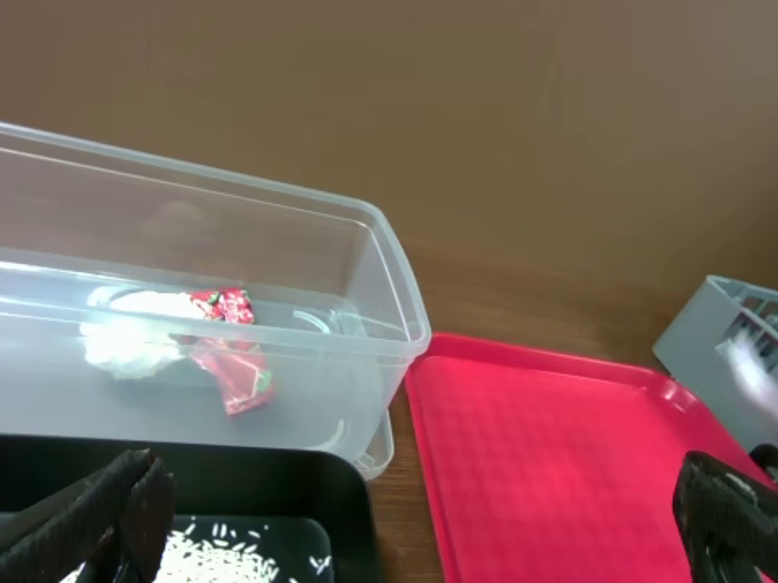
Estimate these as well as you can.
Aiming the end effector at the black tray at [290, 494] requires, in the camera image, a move down.
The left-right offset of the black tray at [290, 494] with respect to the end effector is 7 centimeters left.
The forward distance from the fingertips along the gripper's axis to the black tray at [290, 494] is 12 centimeters.
